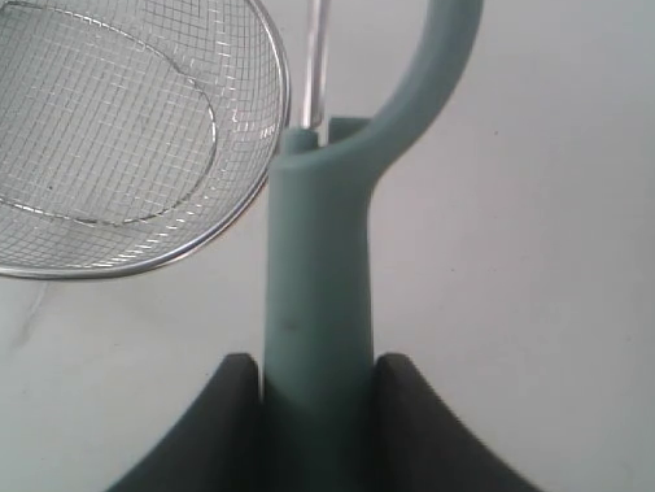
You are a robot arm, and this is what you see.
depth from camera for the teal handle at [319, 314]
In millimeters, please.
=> 104
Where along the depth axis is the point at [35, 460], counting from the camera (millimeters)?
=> 348
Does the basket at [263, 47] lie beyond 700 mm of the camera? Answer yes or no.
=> No
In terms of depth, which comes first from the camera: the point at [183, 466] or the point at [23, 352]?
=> point at [183, 466]
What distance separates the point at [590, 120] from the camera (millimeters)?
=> 400
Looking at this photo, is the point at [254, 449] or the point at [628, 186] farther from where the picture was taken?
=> point at [628, 186]
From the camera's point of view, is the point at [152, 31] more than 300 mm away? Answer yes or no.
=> Yes
